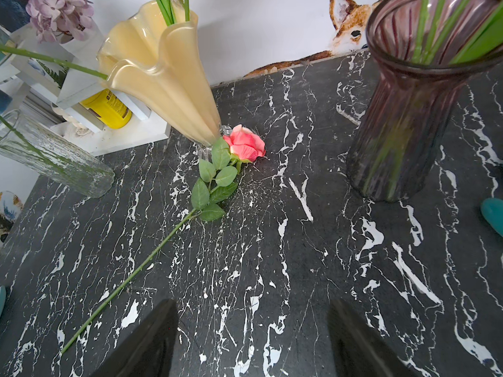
Input: After turning the printed photo 180 degrees, which side of the pink rose seen at (245, 144) is the cream-yellow vase on, left or right?
Output: Right
Input: If the cream-yellow vase were nudged slightly leftward in the image, would it get farther sideways from the pink rose seen at (245, 144)?
Output: Yes
Input: Were the photo printed and hung upside down on a wall, which of the leaf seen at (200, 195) or the cream-yellow vase would be seen nearer the floor?
Output: The cream-yellow vase
Input: If this scene were split into depth-ordered layers for compositing, would the layer for the cream-yellow vase sit above the layer for the leaf?
Output: Yes
